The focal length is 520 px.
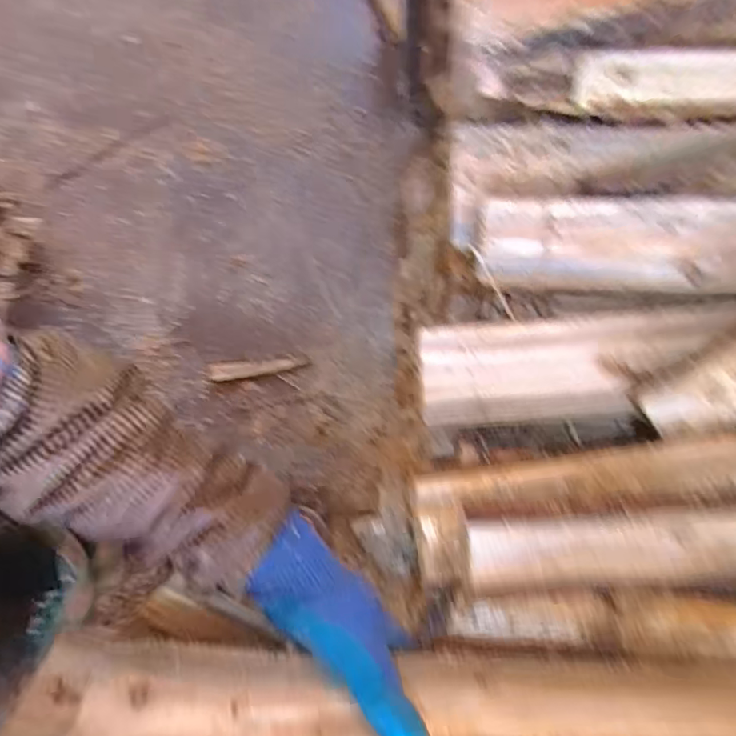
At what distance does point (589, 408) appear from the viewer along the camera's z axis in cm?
38.2

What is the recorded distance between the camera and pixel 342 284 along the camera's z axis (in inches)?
52.20

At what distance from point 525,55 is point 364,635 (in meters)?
0.386

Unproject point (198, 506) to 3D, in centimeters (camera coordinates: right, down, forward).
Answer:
(-10.1, 8.3, 30.8)

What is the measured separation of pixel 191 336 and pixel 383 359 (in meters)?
0.488

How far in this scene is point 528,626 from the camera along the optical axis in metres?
0.356

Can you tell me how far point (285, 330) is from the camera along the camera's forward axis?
1302mm

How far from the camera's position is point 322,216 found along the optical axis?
139.9cm

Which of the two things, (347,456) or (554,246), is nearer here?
(554,246)

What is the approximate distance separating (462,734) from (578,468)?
179 mm

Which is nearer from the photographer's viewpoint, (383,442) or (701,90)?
(701,90)

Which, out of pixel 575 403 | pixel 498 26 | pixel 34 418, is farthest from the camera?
pixel 575 403

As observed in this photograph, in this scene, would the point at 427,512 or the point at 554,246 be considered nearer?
the point at 427,512

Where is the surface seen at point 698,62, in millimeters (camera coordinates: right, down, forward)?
(218, -201, 342)

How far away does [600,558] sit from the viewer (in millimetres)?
330

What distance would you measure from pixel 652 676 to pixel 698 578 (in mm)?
72

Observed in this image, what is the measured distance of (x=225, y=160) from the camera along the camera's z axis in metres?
1.475

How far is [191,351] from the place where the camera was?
1.299m

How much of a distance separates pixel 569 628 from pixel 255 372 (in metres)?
1.028

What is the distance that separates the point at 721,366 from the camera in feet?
1.180

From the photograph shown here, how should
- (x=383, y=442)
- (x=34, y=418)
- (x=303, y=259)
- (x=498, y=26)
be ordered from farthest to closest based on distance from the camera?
(x=303, y=259), (x=383, y=442), (x=498, y=26), (x=34, y=418)

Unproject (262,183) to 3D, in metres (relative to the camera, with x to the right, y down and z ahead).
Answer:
(-0.290, -0.508, 1.444)

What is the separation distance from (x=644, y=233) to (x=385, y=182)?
110.4 cm
